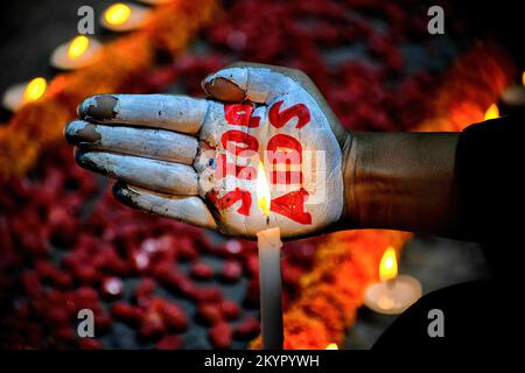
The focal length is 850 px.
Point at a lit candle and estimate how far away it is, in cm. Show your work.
Position in the image: (268, 269)
Edges: (261, 162), (273, 349)
Apparent size = √((273 - 261)² + (349 - 162)²) = 187 px
Real size ≈ 10.3 cm
Depth = focal length × real size / apparent size = 850 × 10.3 / 187 = 46.8 cm
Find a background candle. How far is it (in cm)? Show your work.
Position in the image: (392, 288)
Edges: (390, 314), (394, 250)
Apparent size = √((394 - 390)² + (314 - 250)²) = 64 px
Real size ≈ 5.6 cm
Depth = focal length × real size / apparent size = 850 × 5.6 / 64 = 74.4 cm
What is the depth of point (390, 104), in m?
0.876
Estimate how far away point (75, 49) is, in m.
0.901
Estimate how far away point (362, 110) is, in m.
0.855
